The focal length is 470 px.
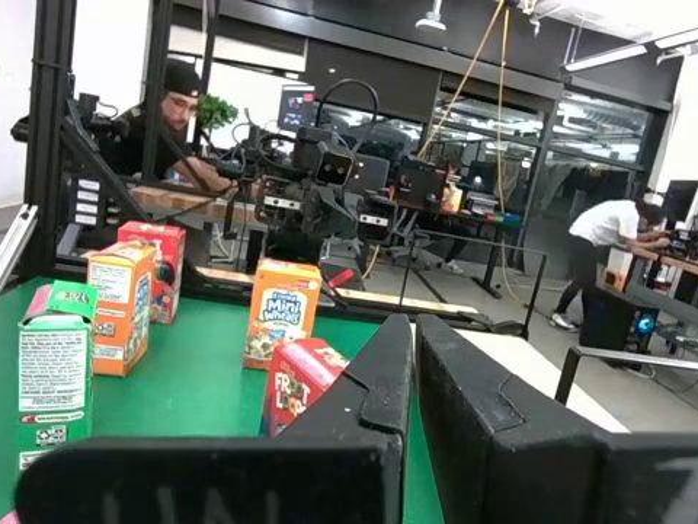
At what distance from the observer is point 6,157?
350.7 cm

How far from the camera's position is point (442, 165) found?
431.0 cm

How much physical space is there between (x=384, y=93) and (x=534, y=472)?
4.407m

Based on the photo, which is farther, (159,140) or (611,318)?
(611,318)

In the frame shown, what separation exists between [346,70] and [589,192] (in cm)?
275.8

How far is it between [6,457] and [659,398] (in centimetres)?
313.6

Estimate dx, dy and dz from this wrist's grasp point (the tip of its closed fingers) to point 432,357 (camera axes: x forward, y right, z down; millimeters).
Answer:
(-23, -2, -1)

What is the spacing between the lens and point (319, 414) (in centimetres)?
6.4

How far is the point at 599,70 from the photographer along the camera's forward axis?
4406 millimetres

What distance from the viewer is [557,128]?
4.570m

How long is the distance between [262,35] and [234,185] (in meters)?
2.541

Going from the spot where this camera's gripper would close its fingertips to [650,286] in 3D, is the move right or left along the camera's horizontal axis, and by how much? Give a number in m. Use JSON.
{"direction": "right", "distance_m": 2.329}

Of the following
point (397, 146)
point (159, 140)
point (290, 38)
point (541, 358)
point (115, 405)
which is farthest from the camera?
point (397, 146)

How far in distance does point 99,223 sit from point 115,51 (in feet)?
7.937

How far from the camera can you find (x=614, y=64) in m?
4.405

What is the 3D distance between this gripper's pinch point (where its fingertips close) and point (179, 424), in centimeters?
37.6

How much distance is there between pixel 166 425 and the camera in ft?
1.371

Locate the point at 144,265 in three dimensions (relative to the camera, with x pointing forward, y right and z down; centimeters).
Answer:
(48.7, -20.4, 0.3)

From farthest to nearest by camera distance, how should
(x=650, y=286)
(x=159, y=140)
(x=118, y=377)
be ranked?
1. (x=650, y=286)
2. (x=159, y=140)
3. (x=118, y=377)

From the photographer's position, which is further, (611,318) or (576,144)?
(576,144)

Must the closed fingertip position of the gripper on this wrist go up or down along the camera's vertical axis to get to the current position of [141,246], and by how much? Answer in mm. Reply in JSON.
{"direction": "up", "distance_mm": 34}

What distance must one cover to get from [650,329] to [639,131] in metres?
2.539

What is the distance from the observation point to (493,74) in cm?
430.5

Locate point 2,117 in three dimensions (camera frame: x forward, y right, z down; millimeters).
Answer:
(3412, -2402, -1005)

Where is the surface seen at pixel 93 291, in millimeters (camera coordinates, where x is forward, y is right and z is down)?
(361, -188, 22)

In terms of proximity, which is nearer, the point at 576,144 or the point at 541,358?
the point at 541,358

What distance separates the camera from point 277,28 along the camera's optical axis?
3.961 metres
